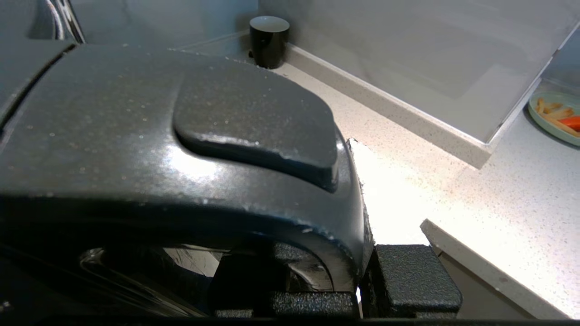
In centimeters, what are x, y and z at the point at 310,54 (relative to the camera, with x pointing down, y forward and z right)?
(-24.9, 65.5, 4.2)

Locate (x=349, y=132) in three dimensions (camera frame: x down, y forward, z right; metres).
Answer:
(-0.066, 0.571, 0.111)

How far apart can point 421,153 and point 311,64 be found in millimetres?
305

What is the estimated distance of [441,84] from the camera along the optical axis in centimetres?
50.7

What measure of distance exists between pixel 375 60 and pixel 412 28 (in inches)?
3.49

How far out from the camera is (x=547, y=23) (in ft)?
1.249

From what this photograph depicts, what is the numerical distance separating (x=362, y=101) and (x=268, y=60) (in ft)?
0.746

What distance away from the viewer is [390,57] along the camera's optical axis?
0.542 m

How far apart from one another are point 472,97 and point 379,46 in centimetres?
18.5

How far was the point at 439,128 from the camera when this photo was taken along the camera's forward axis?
1.776 ft

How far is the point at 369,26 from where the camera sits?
539 mm

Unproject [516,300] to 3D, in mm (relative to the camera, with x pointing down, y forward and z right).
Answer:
(188, 407, 314)

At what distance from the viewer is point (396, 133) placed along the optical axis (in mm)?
578

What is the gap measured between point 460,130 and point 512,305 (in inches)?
11.28

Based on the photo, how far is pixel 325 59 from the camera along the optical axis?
0.633m

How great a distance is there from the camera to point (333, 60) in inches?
24.37

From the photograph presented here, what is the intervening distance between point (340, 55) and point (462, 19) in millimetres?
226

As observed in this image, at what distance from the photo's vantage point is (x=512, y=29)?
40.6 cm
